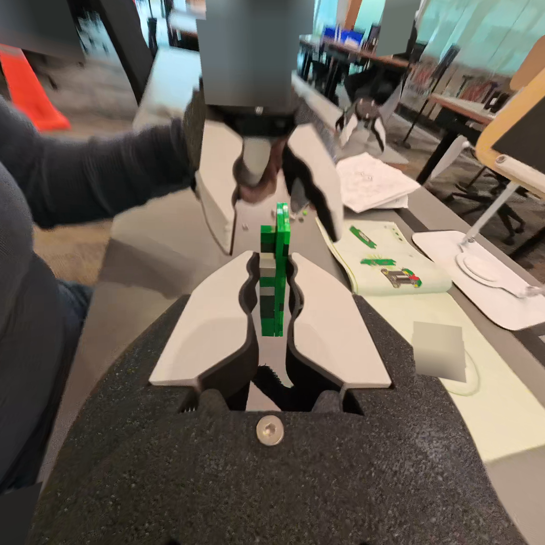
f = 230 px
Which lies at a shorter distance from the camera: the spot at [249, 337] or the spot at [383, 81]? Tell me briefly.
Answer:
The spot at [249, 337] is in front.
Give me the difference in range between the instruction booklet near [392, 265] and the spot at [462, 491], the first being farther. Use metres. Roughly is fine. Tell me briefly.
Answer:
About 0.3 meters.
Checking: how far is the spot at [452, 9] from my camera right now (metres)? Roughly is fine. Tell me briefly.
Answer:
Looks like 3.6 meters.
